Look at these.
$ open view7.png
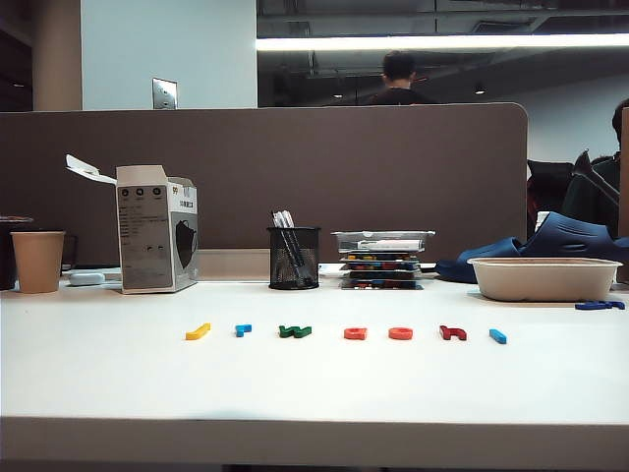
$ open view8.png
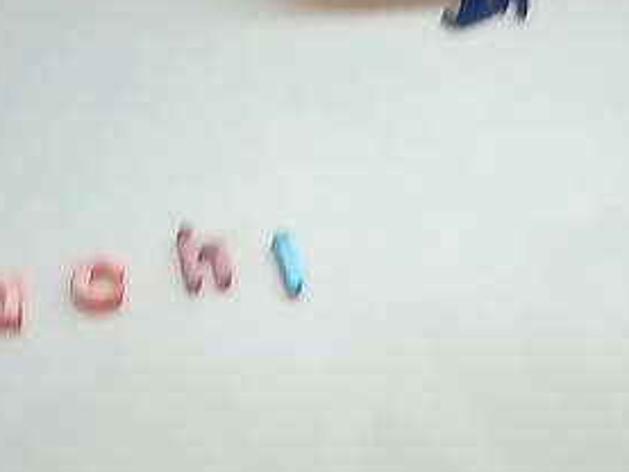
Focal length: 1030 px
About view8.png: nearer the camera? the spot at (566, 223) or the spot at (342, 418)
The spot at (342, 418)
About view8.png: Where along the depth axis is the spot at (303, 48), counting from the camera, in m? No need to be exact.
Approximately 0.57 m
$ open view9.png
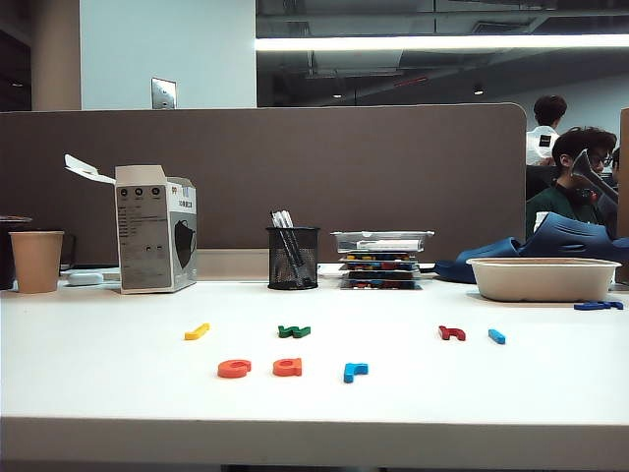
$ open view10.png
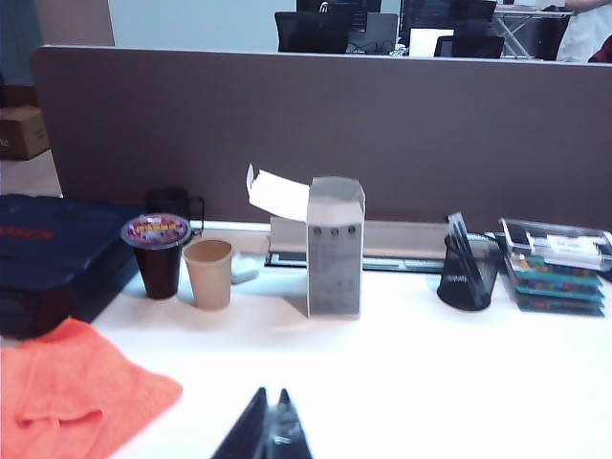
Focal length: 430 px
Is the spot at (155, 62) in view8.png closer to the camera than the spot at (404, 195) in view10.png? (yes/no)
Yes
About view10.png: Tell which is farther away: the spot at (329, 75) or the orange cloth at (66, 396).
The spot at (329, 75)
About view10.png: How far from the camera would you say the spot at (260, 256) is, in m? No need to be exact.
Approximately 0.80 m
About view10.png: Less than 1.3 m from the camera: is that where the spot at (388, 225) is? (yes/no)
Yes
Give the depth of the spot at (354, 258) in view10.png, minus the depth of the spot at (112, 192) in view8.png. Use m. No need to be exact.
0.10 m
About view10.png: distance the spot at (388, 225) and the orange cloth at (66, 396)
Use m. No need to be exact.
Approximately 0.58 m
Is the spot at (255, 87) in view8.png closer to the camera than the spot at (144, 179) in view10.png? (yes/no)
Yes
